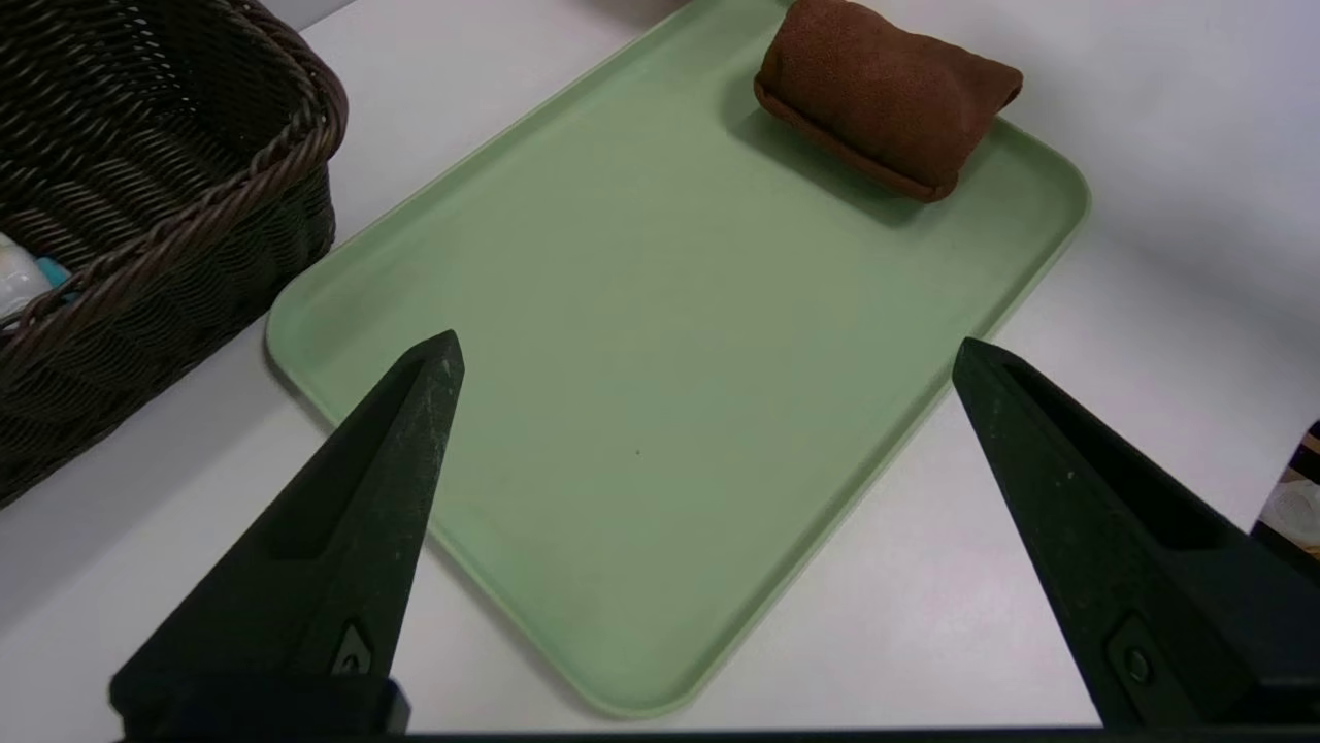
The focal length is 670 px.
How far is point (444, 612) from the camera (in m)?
0.280
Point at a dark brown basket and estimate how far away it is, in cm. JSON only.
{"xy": [176, 104], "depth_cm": 35.7}
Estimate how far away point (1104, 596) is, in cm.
8.2
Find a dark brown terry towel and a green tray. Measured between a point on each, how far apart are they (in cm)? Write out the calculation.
Dark brown terry towel: at (891, 96), depth ≈ 32.7 cm
Green tray: at (713, 308), depth ≈ 34.0 cm
Offset in the image plane ≈ 13.5 cm
Depth offset = 34.0 - 32.7 = 1.3 cm
Total distance = sqrt(offset in the image plane^2 + depth offset^2) = sqrt(13.5^2 + 1.3^2) = 13.6 cm
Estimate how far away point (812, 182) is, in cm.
37.4
